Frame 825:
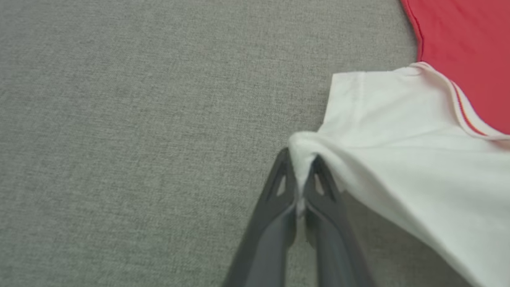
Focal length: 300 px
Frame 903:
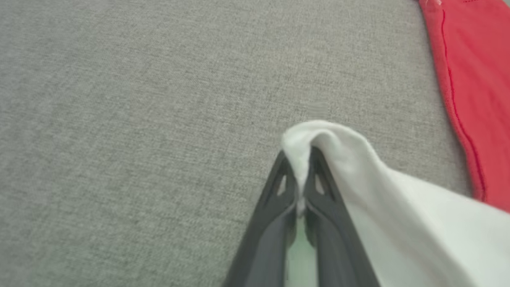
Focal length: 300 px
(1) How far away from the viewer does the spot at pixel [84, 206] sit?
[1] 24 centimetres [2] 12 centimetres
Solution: 2
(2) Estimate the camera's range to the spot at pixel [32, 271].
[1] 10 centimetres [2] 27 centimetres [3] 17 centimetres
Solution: 1
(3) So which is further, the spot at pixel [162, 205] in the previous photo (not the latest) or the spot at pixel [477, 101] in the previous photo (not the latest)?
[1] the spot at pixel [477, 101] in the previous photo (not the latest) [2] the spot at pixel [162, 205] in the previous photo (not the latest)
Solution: 1
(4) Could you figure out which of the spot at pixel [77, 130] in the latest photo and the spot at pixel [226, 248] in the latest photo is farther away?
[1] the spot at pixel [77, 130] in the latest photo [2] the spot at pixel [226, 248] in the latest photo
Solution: 1
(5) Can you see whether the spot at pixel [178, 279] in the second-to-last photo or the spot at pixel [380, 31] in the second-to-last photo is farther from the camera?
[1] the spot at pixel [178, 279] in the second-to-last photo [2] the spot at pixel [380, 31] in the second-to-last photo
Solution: 2
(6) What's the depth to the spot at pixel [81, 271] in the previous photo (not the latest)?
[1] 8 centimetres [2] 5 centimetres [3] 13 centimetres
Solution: 3
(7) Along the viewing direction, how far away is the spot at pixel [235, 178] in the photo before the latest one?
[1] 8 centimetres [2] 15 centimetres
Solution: 2
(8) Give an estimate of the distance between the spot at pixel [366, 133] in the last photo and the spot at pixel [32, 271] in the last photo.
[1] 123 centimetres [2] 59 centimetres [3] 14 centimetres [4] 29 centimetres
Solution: 3
